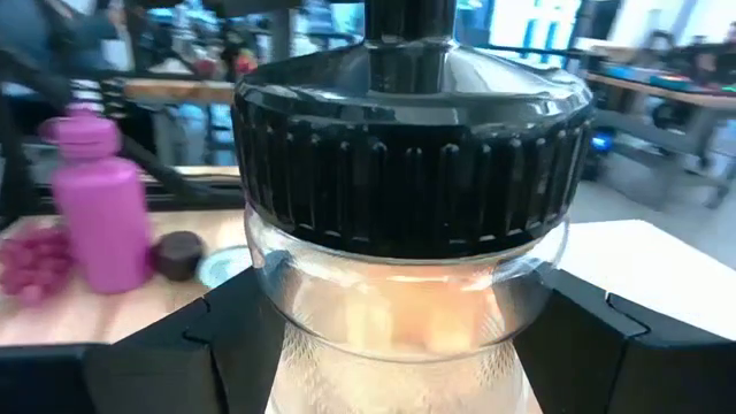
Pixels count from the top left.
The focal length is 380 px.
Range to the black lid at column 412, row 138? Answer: 5.3 centimeters
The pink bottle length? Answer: 19.2 centimeters
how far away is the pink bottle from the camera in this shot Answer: 35.2 centimeters
